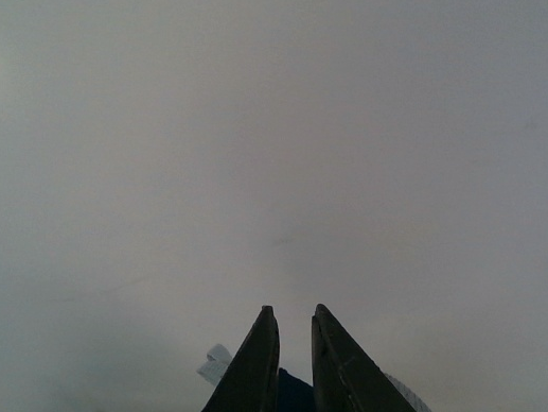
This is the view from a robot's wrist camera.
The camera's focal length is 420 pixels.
Measured from the camera, the spot at column 207, row 102 sits behind the spot at column 469, row 3 by 4.9 cm.
Measured from the camera, the spot at column 161, row 91 sits behind the spot at column 276, row 11 by 3.5 cm.
Measured from the camera, the spot at column 453, row 271 sits behind the spot at column 399, row 41 by 8.2 cm.
The picture puts the spot at column 314, row 131 at a depth of 25.8 cm.
Between the spot at column 276, row 11 and the spot at column 207, row 102, the distance is 6.6 cm.
A string stretched from the spot at column 314, row 131 to the spot at column 161, row 91 would measure 9.6 cm.
The 3D distance between the spot at column 399, row 41 and the spot at column 453, row 271 comes to 16.8 cm.
